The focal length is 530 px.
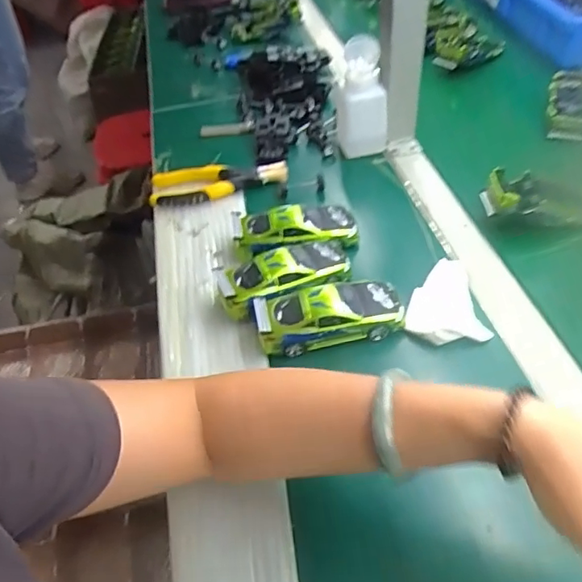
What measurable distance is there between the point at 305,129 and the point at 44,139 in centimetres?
195.1

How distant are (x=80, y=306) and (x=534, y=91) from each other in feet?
2.61

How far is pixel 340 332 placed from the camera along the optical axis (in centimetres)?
46.9

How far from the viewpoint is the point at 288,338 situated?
1.515 ft

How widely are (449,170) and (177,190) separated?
0.51 metres

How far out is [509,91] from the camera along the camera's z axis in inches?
33.11

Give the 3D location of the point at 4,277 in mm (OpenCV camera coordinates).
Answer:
(-1047, -49, 1926)

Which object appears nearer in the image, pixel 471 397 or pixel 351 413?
pixel 471 397

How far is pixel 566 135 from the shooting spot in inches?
26.25

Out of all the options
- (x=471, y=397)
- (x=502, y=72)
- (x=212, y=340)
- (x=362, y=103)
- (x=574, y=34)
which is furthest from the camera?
(x=502, y=72)

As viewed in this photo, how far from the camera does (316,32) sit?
37.88 inches

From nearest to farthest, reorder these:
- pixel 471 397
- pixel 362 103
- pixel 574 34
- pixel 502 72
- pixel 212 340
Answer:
pixel 471 397 < pixel 212 340 < pixel 362 103 < pixel 574 34 < pixel 502 72

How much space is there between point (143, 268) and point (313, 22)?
1.762 feet

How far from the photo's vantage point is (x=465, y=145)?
2.949 feet

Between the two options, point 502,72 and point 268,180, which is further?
point 502,72

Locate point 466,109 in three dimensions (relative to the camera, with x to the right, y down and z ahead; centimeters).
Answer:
(28.7, -29.8, 87.4)

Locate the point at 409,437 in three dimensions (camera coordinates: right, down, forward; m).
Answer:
(0.067, 0.084, 0.309)

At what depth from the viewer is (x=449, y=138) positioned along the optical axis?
906 mm

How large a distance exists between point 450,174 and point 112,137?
2.895ft

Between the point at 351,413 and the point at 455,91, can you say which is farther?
the point at 455,91

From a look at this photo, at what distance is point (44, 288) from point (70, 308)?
61mm

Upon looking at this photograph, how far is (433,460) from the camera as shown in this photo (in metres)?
0.31

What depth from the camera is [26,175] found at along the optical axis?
1.97 m
